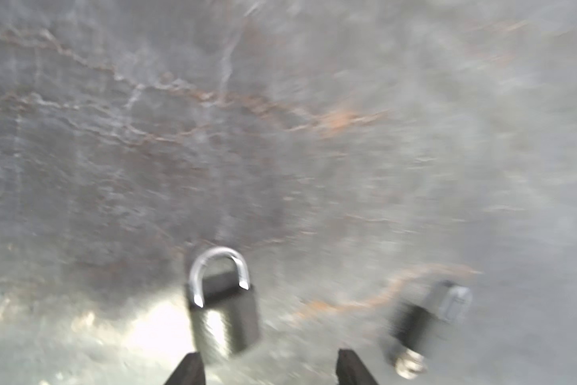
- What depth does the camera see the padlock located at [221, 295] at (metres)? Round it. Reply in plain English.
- The padlock located at [221, 295] appears at a camera distance of 0.13 metres.
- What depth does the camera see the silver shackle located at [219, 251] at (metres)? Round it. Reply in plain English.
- The silver shackle located at [219, 251] appears at a camera distance of 0.13 metres.
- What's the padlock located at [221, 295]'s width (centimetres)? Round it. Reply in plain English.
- From the image, the width of the padlock located at [221, 295] is estimated at 3 centimetres.
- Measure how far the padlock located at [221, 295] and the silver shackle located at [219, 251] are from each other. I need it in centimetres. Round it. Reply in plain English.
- A string stretched from the padlock located at [221, 295] to the silver shackle located at [219, 251] would measure 2 centimetres.
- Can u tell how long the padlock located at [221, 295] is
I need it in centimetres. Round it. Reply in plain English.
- The length of the padlock located at [221, 295] is about 5 centimetres.
